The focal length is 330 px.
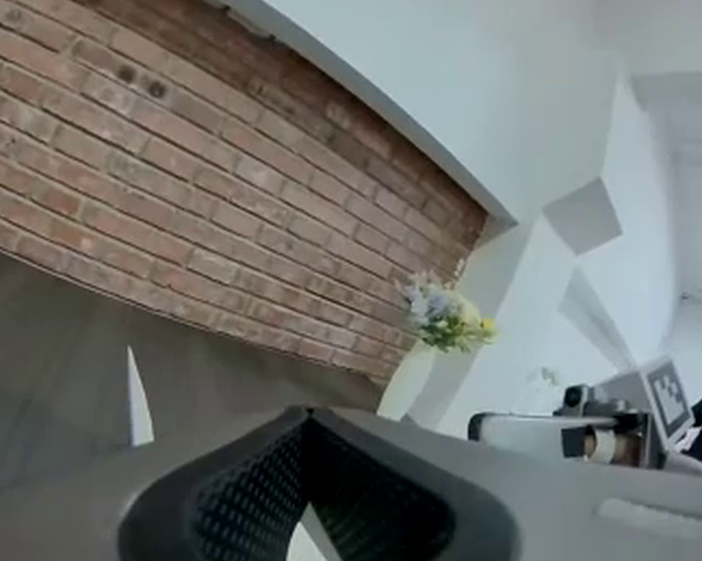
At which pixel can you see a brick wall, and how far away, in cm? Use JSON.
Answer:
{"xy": [63, 139], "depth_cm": 44.7}

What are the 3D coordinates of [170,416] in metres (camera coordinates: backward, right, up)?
(-0.387, -0.241, -0.192)

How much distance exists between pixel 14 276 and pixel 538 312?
1.468m

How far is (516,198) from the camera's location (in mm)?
961

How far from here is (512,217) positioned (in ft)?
3.273

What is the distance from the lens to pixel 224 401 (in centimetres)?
49.4

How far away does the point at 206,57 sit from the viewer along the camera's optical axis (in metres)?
0.543

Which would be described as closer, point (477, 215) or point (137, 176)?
point (137, 176)

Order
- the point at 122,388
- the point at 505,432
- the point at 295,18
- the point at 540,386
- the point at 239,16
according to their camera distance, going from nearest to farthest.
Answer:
1. the point at 505,432
2. the point at 122,388
3. the point at 295,18
4. the point at 239,16
5. the point at 540,386

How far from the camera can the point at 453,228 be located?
105.8cm

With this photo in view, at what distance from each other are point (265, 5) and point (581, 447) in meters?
0.747

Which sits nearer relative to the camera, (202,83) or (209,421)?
(209,421)

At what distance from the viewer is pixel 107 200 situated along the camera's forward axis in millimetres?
527

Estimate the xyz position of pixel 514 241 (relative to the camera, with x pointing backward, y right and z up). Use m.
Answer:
(-1.020, 0.534, 0.121)

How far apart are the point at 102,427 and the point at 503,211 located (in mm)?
1094

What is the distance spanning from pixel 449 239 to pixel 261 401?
781 millimetres

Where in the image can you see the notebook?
(137, 397)

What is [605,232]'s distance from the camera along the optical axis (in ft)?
3.493

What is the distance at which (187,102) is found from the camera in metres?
0.555
